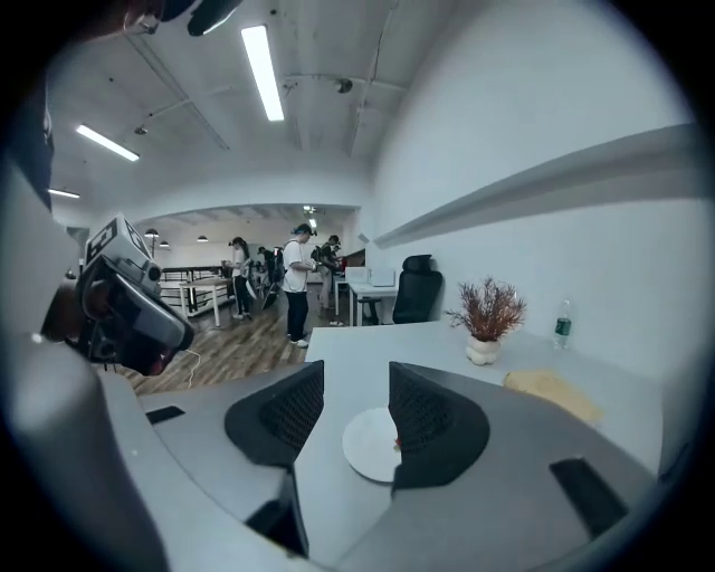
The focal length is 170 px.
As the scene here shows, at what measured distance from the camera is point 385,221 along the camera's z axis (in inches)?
85.83

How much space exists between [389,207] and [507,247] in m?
1.594

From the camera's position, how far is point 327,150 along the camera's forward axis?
2.636 m

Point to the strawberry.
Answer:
(398, 445)

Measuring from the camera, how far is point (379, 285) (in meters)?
2.236

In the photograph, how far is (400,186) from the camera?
169.7 centimetres

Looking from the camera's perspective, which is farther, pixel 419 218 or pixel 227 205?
pixel 227 205

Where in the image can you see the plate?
(363, 447)

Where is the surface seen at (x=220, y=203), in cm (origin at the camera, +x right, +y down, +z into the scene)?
(-247.2, -144.6, 239.2)

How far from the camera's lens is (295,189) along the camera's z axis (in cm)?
262.4

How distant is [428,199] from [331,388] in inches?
55.28

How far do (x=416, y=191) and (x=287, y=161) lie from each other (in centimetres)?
252.0

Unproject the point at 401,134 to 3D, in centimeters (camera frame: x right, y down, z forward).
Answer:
(51.2, -172.9, 154.7)

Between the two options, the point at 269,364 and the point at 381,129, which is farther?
the point at 381,129

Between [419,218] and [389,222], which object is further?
[389,222]

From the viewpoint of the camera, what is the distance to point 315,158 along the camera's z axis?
8.578 ft

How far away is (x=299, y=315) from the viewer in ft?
7.019

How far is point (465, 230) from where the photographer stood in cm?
102.6

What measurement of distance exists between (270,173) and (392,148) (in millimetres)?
2117
